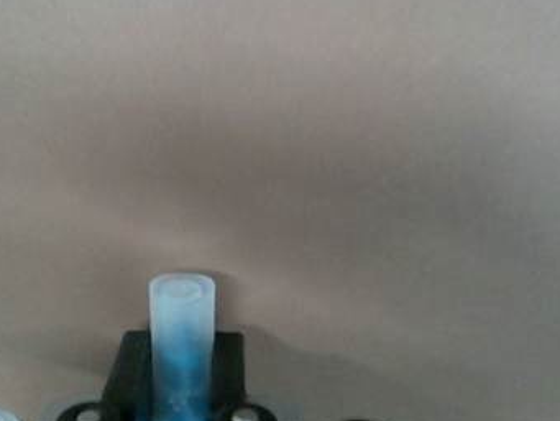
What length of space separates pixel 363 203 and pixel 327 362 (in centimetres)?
4.5

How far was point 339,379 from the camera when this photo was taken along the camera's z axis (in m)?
0.176

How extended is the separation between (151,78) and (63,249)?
0.050 m

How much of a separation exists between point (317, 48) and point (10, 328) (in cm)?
10.8

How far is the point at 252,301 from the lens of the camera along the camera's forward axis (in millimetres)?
167

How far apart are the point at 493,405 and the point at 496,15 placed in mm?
102

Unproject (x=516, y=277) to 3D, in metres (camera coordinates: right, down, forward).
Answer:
(0.059, 0.016, 0.168)

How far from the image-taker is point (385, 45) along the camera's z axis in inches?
5.81

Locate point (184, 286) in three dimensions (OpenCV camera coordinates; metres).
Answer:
(-0.023, 0.018, 0.151)

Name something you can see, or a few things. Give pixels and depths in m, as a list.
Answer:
- blue marker (179, 377): 0.147 m

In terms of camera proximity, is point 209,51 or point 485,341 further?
point 485,341

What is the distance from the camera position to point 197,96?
0.149 metres

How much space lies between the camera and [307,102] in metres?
0.151

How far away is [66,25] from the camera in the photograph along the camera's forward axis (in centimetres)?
14.2

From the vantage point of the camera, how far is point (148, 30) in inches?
5.66

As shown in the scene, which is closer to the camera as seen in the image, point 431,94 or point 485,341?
point 431,94

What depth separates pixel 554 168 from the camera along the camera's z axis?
0.159 metres
